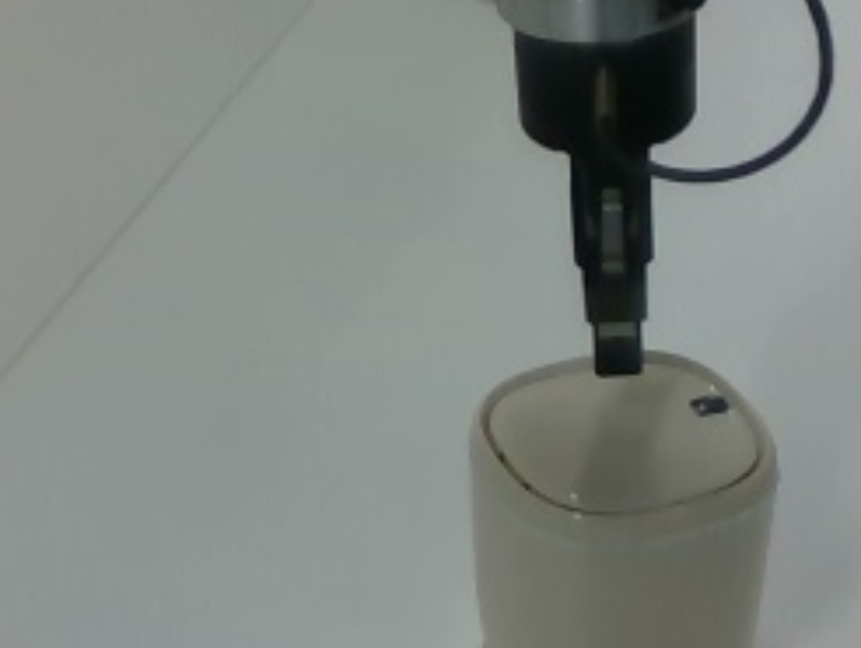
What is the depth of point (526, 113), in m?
0.887
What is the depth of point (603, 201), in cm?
88.3
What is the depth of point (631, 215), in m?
0.882
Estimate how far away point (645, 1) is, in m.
0.827
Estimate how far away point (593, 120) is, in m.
0.863
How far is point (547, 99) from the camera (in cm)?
86.9
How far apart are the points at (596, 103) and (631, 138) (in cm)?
2.2
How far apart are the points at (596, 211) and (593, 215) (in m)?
0.002
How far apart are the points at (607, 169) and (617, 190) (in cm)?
1.2
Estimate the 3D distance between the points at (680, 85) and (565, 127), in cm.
4.9
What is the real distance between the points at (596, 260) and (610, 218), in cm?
2.0
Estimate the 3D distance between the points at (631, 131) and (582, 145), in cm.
2.1
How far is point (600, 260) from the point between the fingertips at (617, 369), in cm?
10.7
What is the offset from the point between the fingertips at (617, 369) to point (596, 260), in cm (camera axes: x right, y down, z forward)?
-2.3, -4.1, -9.8
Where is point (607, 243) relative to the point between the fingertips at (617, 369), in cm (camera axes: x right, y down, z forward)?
-1.9, -4.9, -9.5
